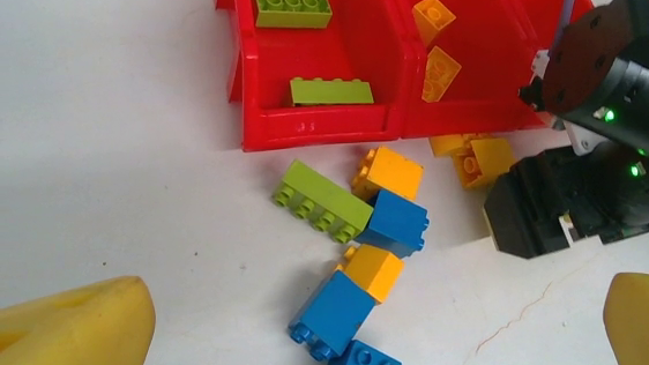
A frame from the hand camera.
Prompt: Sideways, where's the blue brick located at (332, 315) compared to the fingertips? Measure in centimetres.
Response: 2.5 centimetres left

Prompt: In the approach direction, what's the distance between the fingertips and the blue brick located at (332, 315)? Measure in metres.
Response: 0.122 metres

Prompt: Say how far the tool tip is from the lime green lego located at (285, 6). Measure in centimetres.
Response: 32.2 centimetres

